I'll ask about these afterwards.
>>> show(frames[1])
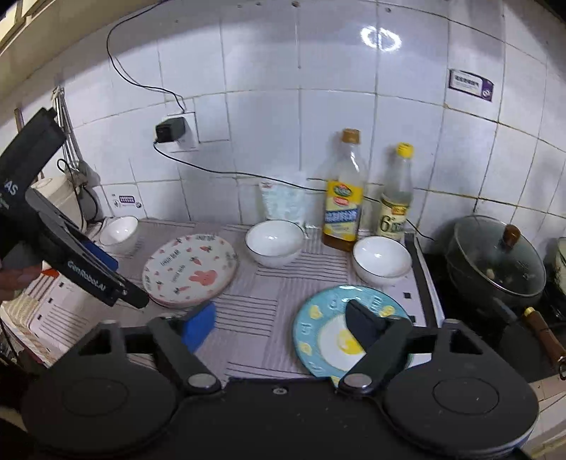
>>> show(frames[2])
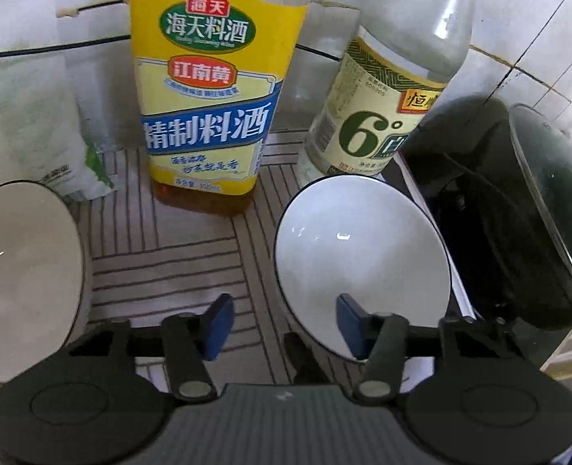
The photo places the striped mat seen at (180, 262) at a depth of 19.9 centimetres.
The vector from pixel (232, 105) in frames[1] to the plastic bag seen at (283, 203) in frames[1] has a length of 23.7 centimetres.
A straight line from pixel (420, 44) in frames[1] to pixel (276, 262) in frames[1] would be 51.9 centimetres long.
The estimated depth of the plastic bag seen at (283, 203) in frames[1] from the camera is 56.4 centimetres.
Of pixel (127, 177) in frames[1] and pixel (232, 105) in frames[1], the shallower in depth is pixel (232, 105) in frames[1].
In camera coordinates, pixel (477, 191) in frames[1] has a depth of 50.3 centimetres.
